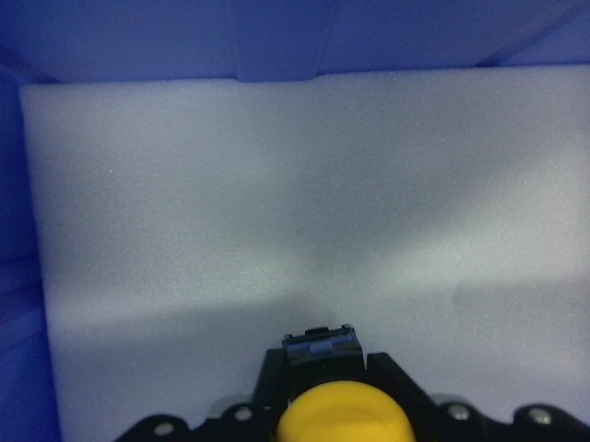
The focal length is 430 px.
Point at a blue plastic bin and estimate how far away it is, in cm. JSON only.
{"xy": [276, 36], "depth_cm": 14.3}
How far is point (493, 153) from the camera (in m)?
0.198
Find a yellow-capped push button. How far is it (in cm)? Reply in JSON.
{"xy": [343, 419], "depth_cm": 11.0}
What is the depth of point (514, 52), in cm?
17.5
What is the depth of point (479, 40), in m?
0.160
